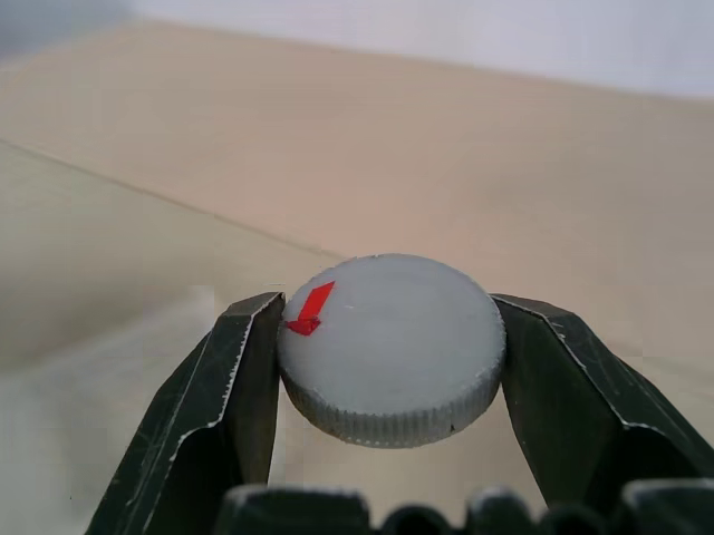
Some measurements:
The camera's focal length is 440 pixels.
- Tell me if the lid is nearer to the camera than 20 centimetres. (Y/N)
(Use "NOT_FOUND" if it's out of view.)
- Y
